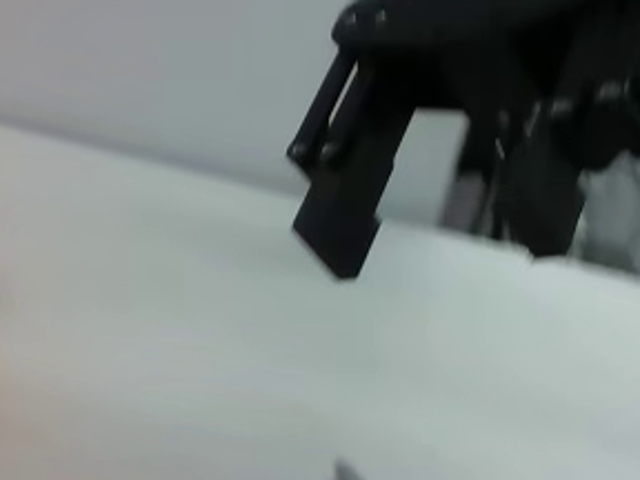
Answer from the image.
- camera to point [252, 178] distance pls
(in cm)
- 82.1 cm, roughly.
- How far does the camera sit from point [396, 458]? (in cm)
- 51.5 cm or so.
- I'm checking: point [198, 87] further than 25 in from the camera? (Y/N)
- Y
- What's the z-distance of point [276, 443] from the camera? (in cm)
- I'd estimate 50.5 cm.
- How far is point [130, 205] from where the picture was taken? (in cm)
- Maybe 72.2 cm.
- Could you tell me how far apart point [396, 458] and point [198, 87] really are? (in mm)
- Best guess: 356 mm.
